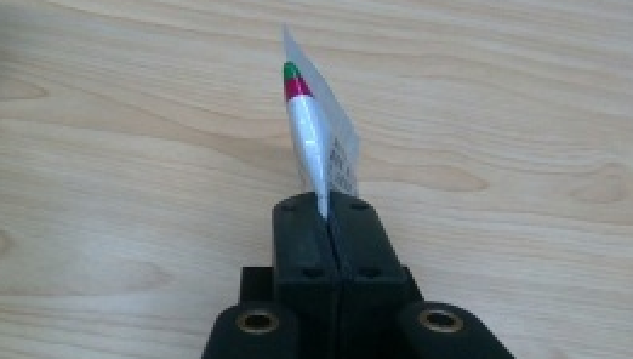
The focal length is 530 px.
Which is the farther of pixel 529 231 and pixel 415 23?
pixel 415 23

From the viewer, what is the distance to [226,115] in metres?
0.195

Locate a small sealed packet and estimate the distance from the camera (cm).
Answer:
(311,132), 11.8 cm

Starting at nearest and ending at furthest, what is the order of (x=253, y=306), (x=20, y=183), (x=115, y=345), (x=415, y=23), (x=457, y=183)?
(x=253, y=306) < (x=115, y=345) < (x=20, y=183) < (x=457, y=183) < (x=415, y=23)

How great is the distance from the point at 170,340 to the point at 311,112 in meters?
0.075

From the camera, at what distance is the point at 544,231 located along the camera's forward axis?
18.0 cm

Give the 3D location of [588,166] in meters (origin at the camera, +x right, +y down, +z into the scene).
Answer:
(0.097, -0.004, 0.199)

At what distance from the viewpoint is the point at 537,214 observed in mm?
183

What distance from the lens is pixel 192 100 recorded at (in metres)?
0.198

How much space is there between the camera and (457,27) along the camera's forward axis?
0.786ft

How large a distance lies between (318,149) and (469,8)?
0.164m

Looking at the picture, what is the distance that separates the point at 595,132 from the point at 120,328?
18.3cm

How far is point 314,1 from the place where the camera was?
242 mm

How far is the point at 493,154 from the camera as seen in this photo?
0.198 metres

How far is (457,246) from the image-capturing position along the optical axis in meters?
0.172

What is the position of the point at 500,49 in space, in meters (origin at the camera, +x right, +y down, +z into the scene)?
(0.077, -0.054, 0.234)

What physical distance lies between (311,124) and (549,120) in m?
0.129

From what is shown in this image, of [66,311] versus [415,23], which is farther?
[415,23]
